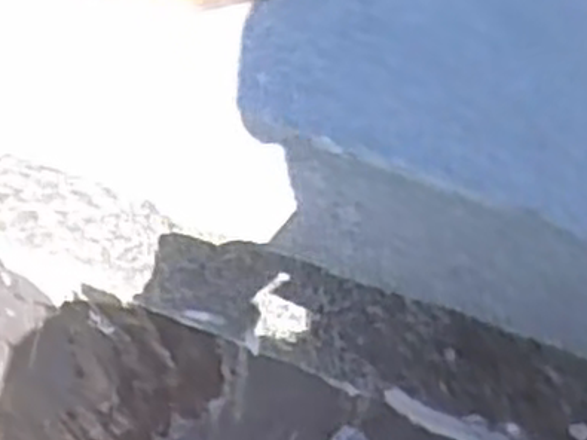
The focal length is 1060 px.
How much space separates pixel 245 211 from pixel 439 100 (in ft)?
0.276

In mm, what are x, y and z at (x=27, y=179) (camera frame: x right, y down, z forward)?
(-115, -18, 451)

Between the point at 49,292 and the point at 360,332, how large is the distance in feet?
0.598

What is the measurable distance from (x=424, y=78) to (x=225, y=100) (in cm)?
7.3

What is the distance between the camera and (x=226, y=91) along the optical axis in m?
0.378

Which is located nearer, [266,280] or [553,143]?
[553,143]

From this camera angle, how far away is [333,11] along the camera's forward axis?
0.415 metres

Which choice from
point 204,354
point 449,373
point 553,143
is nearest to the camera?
point 553,143

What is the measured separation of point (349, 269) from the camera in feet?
1.352

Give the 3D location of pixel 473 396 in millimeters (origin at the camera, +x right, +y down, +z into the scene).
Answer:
(73, 72, 447)

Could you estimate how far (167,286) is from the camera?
0.470m

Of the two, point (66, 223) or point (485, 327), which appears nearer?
point (485, 327)

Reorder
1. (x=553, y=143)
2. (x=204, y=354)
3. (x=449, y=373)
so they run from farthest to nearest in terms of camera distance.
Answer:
(x=204, y=354), (x=449, y=373), (x=553, y=143)

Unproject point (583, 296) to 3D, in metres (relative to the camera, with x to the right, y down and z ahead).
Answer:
(0.097, 0.026, 0.375)

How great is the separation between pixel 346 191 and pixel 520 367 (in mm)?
104

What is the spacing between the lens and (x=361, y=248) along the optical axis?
400mm

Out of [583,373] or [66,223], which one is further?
[66,223]

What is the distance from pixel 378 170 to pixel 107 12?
12.1 cm

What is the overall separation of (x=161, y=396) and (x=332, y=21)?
0.254 m

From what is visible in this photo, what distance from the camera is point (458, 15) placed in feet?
1.379

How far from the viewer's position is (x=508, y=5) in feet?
1.401

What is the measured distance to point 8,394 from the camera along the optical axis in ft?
2.109

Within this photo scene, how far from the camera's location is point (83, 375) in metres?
0.590
